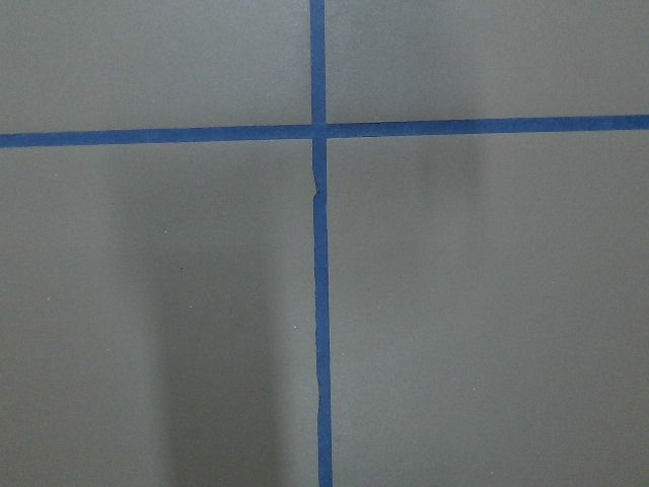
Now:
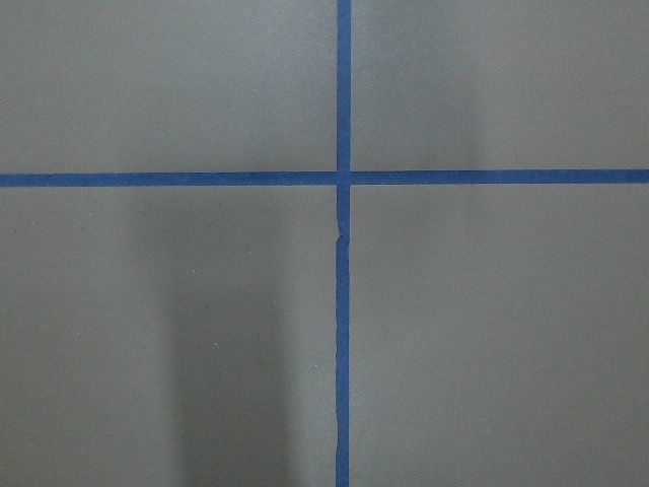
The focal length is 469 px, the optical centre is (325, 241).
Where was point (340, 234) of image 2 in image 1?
[317, 191]
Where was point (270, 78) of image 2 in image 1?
[240, 27]
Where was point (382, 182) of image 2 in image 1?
[360, 134]
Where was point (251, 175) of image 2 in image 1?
[223, 130]
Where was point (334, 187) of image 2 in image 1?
[309, 141]
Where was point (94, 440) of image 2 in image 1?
[68, 410]
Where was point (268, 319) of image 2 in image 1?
[244, 281]
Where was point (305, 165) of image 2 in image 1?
[279, 119]
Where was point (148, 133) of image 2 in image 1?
[114, 88]
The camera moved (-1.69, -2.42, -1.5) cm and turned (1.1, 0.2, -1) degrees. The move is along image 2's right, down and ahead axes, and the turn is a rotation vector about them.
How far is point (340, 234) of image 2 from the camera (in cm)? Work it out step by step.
Match in image 1: (317, 191)
Lens distortion: small
With the camera's turn undone = (317, 191) rotated by (-1.1, -0.2, 1) degrees = (316, 200)
Shift in y = 200 − 234 = -34 px
Pixels from centre = 200 − 241 = -41 px
Depth = (focal length × move down − pixels from centre × move ahead) / shift = (469 × (-2.42) − (-41) × (-1.5)) / (-34) = (-1134.98 − 61.5) / (-34) = -1196.48 / (-34) = 35.2 cm
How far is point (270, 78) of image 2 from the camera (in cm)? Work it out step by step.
Match in image 1: (240, 27)
Lens distortion: small
With the camera's turn undone = (240, 27) rotated by (-1.1, -0.2, 1) degrees = (243, 36)
Shift in y = 36 − 78 = -42 px
Pixels from centre = 36 − 241 = -205 px
Depth = (focal length × move down − pixels from centre × move ahead) / shift = (469 × (-2.42) − (-205) × (-1.5)) / (-42) = (-1134.98 − 307.5) / (-42) = -1442.48 / (-42) = 34.3 cm
